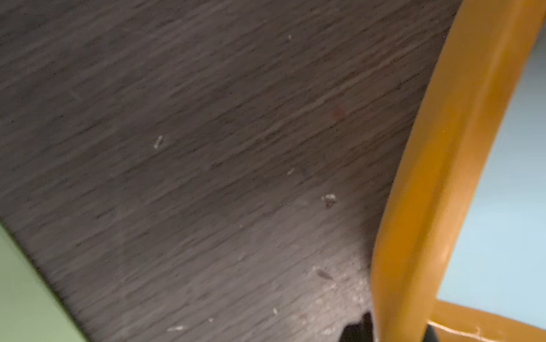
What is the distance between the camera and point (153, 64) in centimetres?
12.6

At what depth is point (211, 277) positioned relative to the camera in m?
0.143

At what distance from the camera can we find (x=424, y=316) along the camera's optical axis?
65mm

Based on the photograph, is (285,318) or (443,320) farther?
(285,318)

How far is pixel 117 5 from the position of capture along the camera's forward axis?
12.2 cm

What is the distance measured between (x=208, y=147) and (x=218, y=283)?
0.041m

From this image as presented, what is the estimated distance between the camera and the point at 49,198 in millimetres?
137

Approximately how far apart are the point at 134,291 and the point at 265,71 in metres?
0.074

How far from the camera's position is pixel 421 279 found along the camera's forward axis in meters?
0.064

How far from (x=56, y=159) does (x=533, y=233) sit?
128 millimetres

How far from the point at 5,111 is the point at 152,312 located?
0.219 feet

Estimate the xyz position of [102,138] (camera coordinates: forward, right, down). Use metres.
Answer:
(0.132, -0.045, -0.010)

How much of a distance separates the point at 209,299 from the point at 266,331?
0.021 meters

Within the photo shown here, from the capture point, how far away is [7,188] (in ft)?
0.449

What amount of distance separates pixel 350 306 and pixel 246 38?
88 mm

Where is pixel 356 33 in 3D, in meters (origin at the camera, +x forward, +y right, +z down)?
(0.121, 0.025, -0.039)

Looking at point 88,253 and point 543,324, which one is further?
point 88,253

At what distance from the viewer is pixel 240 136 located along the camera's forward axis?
5.15 inches

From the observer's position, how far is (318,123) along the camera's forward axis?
0.129 m

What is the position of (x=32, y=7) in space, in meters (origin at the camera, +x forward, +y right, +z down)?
(0.123, -0.060, -0.041)
